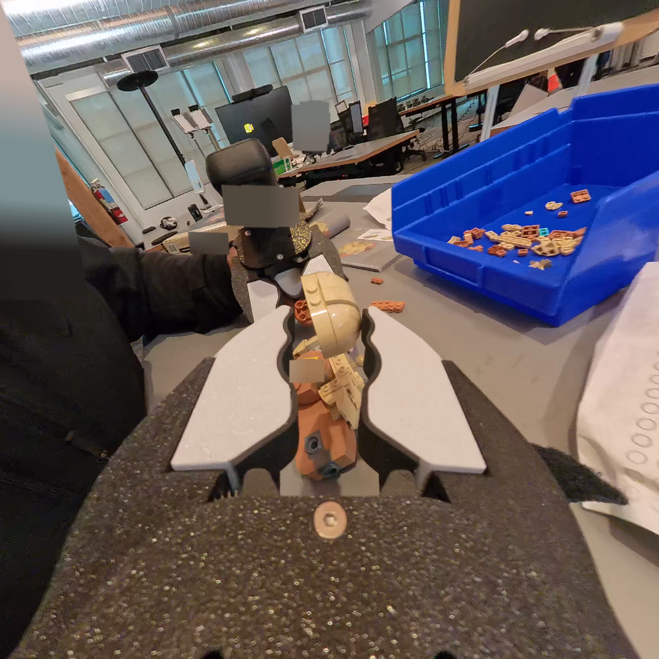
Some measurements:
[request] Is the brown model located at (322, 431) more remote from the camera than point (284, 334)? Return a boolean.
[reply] true
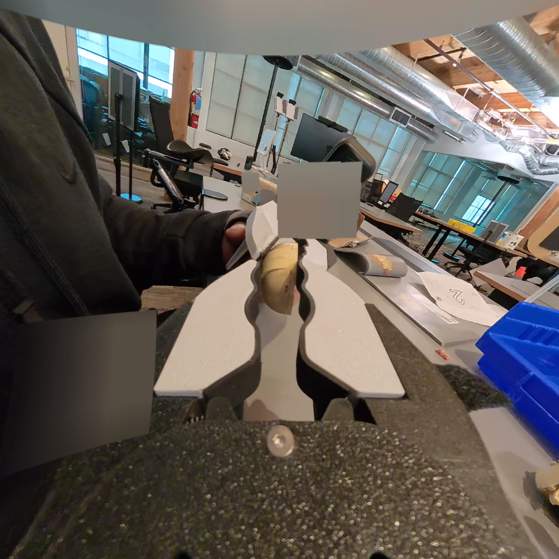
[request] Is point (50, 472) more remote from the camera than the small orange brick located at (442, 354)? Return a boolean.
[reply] false
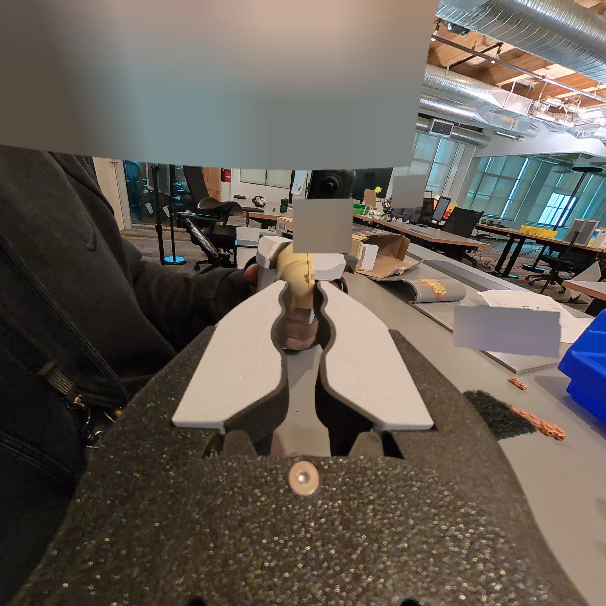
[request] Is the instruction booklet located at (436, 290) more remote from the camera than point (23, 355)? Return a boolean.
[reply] true
